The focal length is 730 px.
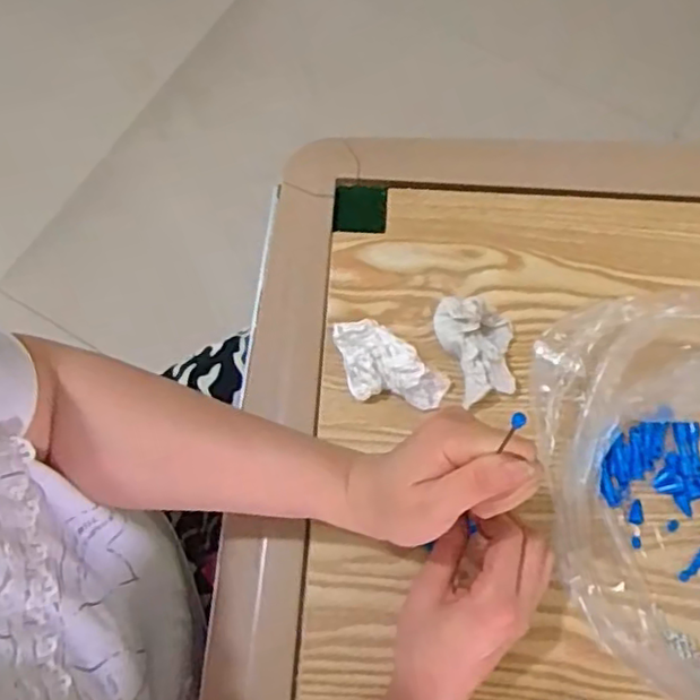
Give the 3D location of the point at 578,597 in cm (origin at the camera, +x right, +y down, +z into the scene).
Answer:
(15.1, 16.3, 48.1)

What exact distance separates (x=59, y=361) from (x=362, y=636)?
0.850ft

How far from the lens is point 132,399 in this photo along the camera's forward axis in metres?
0.427

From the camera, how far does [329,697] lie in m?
0.467

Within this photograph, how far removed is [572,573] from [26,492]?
0.336 meters

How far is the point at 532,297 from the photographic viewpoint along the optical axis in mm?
553

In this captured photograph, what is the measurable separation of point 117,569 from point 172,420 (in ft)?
0.416

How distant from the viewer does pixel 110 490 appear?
42.2 cm

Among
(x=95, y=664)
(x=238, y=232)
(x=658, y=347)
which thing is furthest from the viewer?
(x=238, y=232)

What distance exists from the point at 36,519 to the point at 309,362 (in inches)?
10.01

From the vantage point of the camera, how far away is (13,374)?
1.254 ft

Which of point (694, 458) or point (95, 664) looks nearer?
point (95, 664)

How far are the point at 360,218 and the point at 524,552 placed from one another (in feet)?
0.974

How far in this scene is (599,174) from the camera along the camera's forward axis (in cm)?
60.6

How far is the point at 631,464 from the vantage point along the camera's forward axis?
50.5 cm

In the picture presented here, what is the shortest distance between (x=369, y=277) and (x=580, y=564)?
255 millimetres

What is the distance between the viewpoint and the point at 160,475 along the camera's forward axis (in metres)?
0.414

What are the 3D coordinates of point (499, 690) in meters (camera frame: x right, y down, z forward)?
(0.095, 0.217, 0.464)

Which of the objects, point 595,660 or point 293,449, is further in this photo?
point 595,660

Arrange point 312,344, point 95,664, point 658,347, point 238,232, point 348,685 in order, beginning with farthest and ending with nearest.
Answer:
point 238,232 > point 312,344 > point 658,347 > point 348,685 > point 95,664

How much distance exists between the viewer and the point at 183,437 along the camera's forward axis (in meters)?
0.419

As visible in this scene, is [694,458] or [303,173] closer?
[694,458]

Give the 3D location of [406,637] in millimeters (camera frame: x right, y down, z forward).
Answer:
(32, 161, 408)
